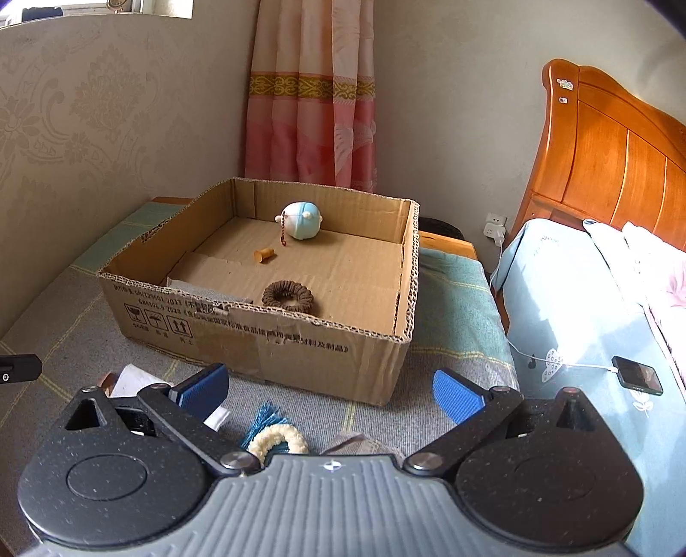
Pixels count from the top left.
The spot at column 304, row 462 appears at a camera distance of 0.061 m.
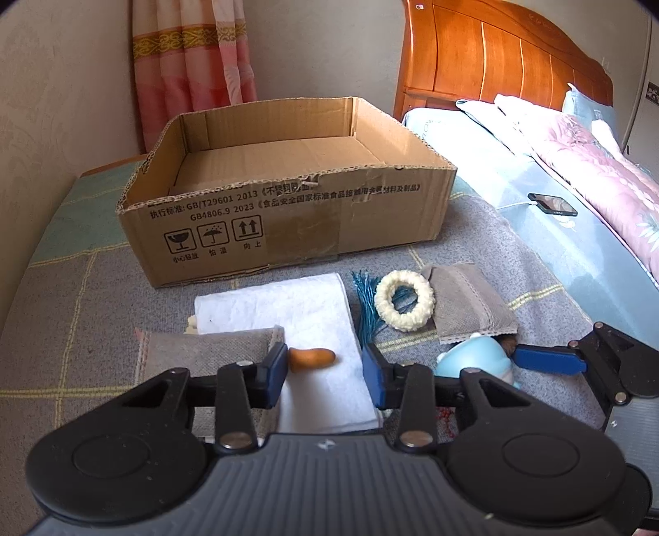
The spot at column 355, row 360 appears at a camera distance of 0.160 m.
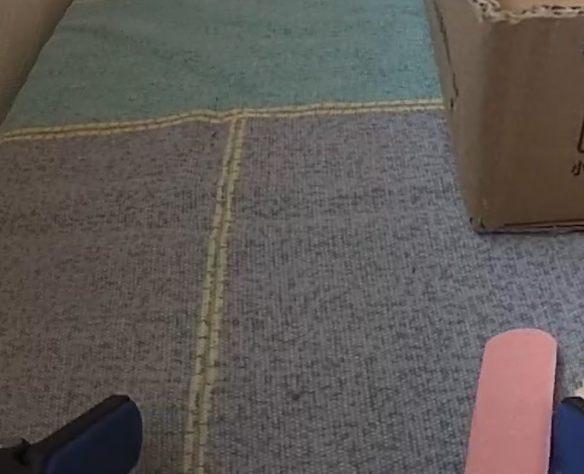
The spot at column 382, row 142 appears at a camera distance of 0.224 m.
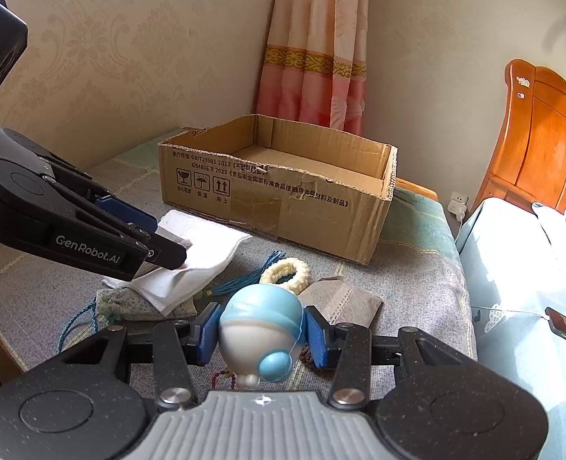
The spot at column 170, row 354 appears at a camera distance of 0.077 m.
